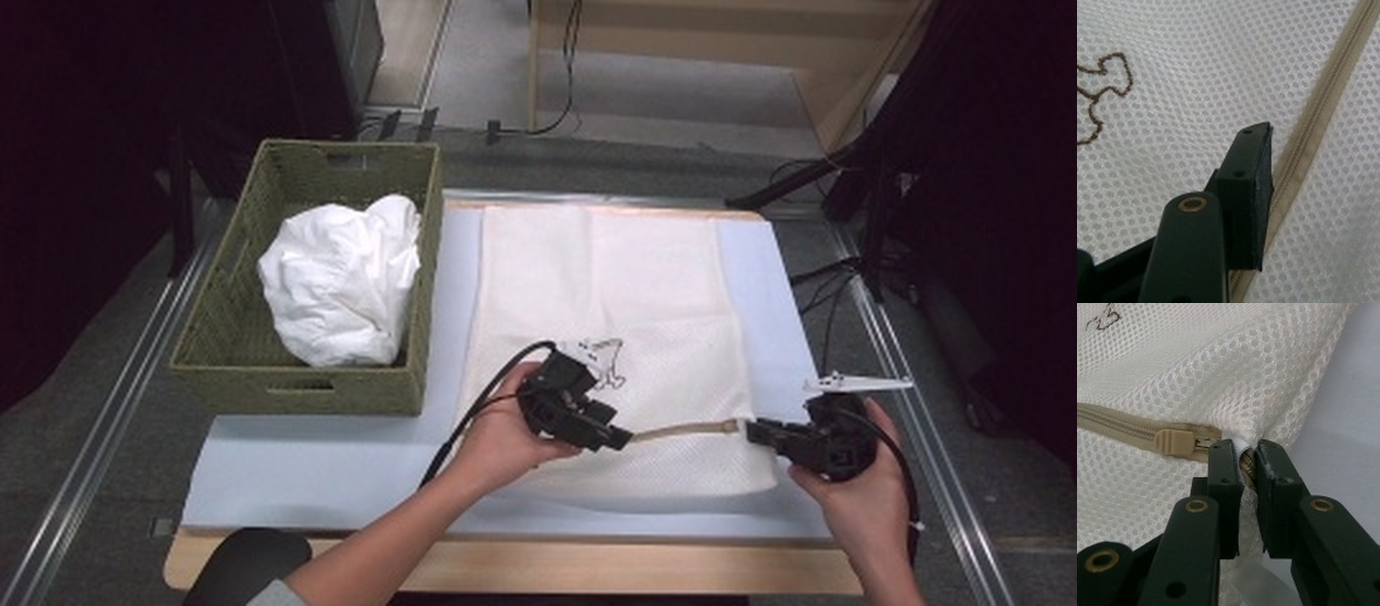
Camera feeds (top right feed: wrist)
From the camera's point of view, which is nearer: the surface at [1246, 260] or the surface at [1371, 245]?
the surface at [1246, 260]
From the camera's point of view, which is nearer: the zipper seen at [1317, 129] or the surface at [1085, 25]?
the zipper seen at [1317, 129]
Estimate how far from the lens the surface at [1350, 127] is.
approx. 5.4 inches
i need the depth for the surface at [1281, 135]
approx. 5.7 inches
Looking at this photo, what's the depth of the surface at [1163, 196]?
approx. 5.2 inches
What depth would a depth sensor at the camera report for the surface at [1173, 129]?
approx. 5.9 inches
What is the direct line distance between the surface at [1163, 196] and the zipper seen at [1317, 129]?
approx. 2.6 inches
